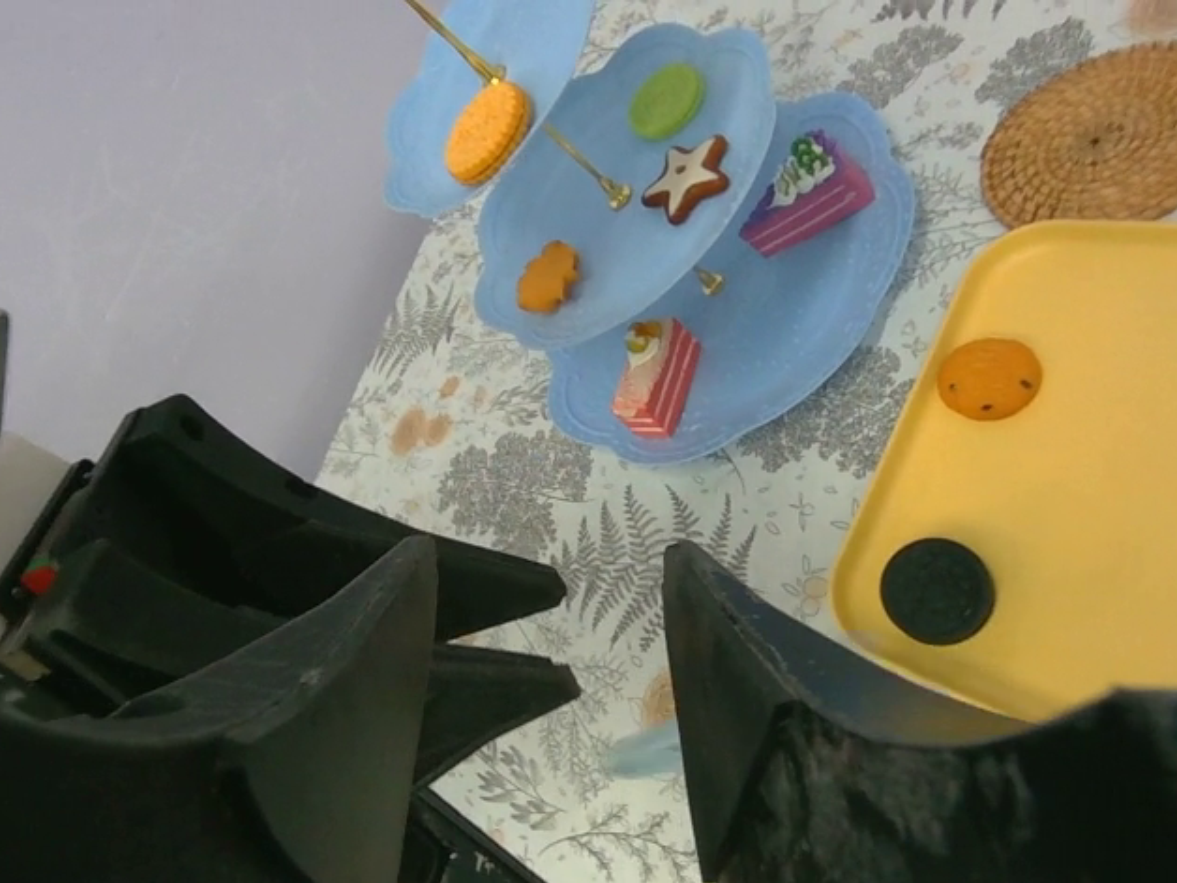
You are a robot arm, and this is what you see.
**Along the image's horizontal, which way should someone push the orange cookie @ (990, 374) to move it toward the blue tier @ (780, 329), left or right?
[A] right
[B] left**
B

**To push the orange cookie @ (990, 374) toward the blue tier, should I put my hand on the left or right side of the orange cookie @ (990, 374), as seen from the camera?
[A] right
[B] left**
A

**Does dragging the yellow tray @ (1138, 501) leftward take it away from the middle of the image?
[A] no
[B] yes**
A

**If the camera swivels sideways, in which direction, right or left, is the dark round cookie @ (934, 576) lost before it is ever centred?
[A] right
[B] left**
B

